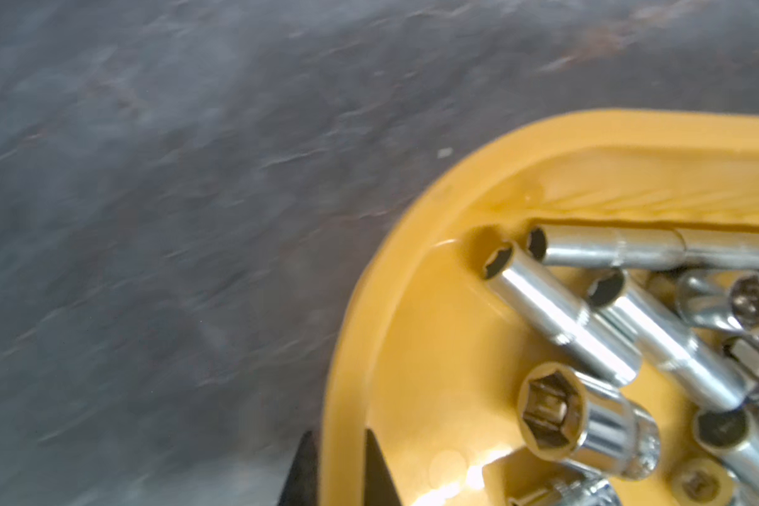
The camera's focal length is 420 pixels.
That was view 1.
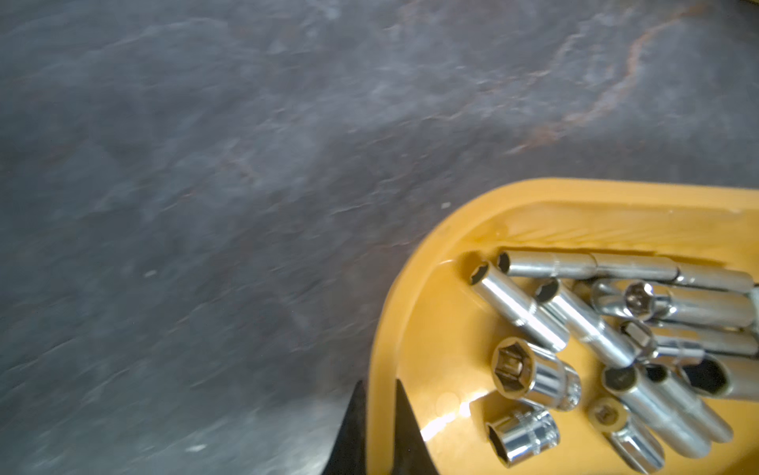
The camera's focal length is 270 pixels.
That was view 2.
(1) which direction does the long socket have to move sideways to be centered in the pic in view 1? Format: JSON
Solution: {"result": "left"}
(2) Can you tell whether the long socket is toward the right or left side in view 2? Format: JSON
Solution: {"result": "right"}
